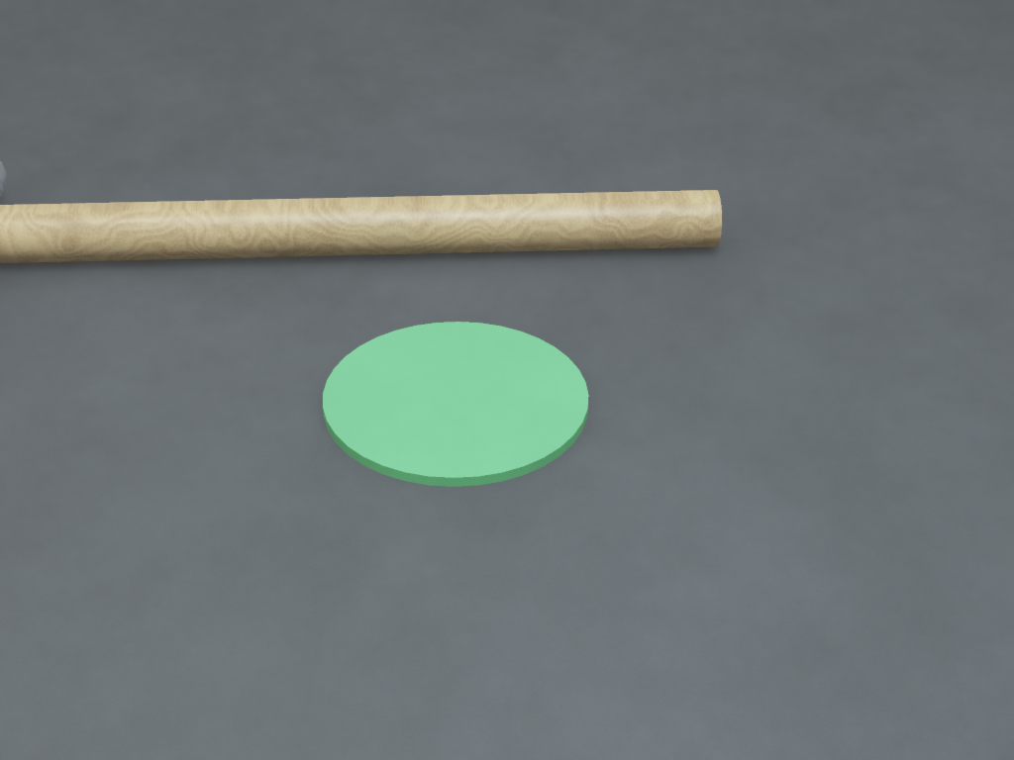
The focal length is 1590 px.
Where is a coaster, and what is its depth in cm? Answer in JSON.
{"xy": [456, 404], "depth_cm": 59.1}
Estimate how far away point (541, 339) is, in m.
0.627
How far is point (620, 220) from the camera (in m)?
0.675
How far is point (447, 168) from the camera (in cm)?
75.3
